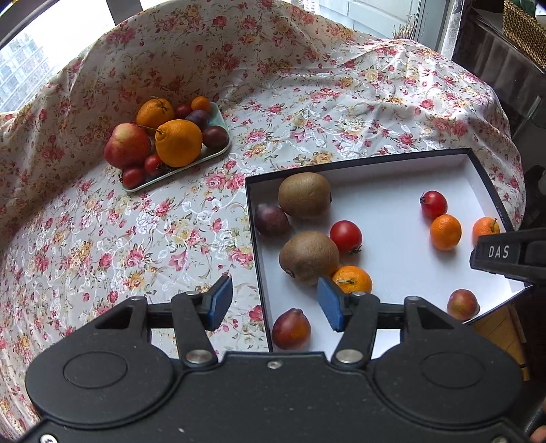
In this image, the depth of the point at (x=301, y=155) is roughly 34.0 cm.
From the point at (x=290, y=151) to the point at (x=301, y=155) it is 1.7 cm.
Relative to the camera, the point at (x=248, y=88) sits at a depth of 41.6 cm.
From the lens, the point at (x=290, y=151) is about 34.5 cm away.
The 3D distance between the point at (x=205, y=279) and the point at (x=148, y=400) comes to 23.9 cm.
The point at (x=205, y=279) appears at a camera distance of 27.2 cm.
